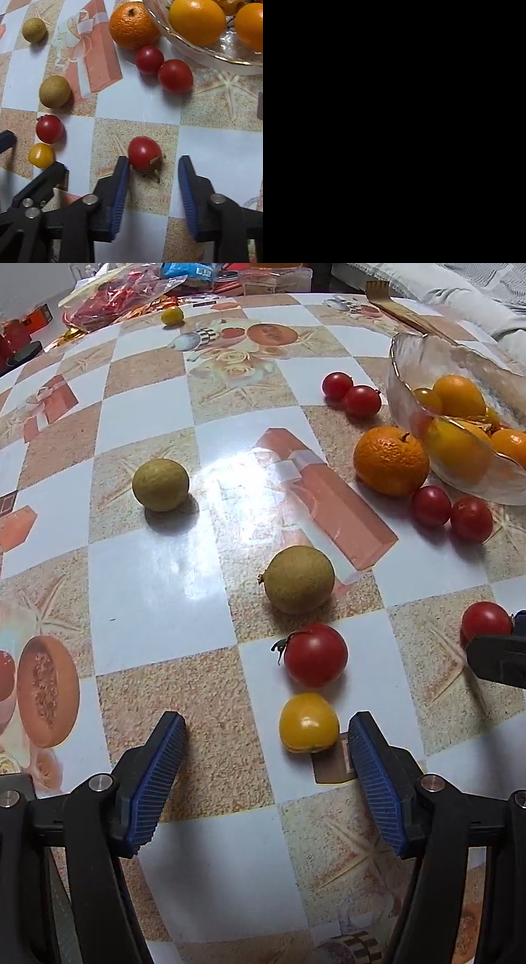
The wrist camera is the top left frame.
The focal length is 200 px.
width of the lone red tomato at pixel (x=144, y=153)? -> Approximately 0.9 in
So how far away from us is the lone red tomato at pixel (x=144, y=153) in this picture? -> Approximately 4.6 in
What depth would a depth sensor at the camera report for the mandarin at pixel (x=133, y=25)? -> Approximately 4.6 in
